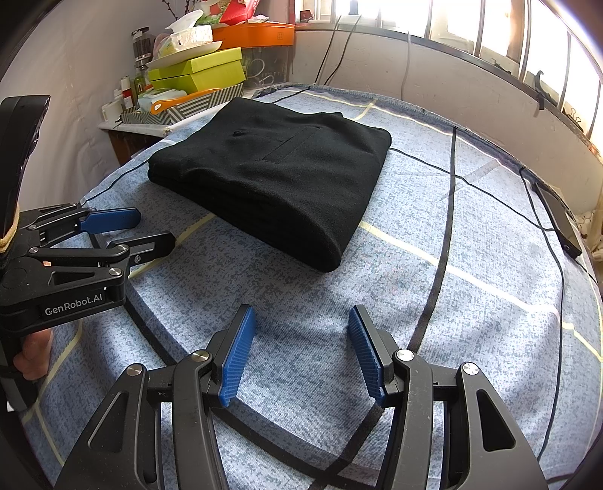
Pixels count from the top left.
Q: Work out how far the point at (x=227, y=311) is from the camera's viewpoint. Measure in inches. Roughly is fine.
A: It's about 5 inches away.
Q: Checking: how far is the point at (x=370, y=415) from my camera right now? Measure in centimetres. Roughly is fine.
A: Approximately 9 centimetres.
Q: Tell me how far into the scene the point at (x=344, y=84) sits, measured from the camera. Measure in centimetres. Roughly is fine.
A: The depth is 56 centimetres.
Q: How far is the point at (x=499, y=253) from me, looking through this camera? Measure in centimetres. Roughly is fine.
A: 15 centimetres or so.
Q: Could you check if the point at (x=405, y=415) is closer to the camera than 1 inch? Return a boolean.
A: false
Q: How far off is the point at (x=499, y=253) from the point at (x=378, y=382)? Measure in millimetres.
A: Roughly 184 millimetres.
